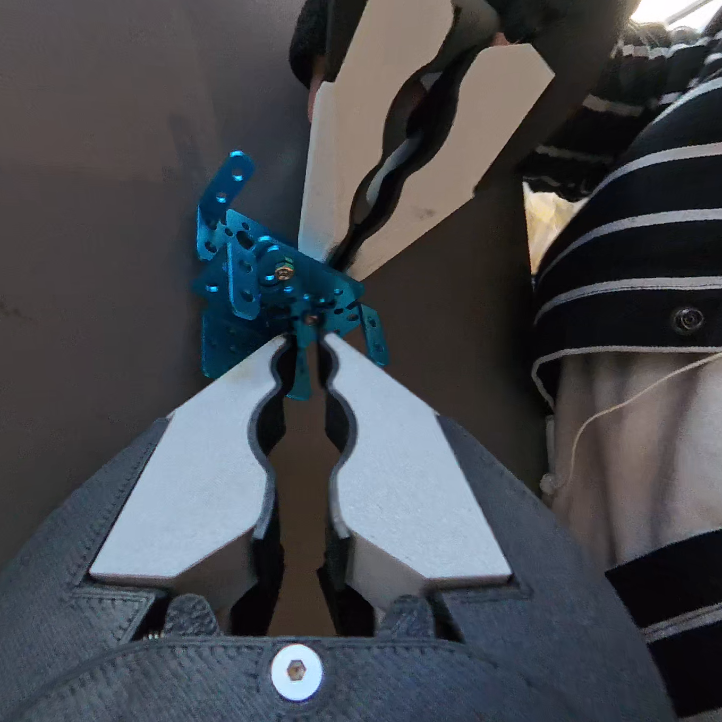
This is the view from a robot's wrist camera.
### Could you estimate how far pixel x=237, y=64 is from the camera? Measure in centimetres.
About 16.2 cm.

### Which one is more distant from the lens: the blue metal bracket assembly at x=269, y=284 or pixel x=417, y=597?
Farther: the blue metal bracket assembly at x=269, y=284

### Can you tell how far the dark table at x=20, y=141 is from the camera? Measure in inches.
About 4.1 in.

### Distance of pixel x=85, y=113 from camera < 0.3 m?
Yes

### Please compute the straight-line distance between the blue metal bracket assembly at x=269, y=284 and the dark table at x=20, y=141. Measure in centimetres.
approx 7.5 cm

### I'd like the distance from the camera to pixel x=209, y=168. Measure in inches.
Depth: 5.8 in.

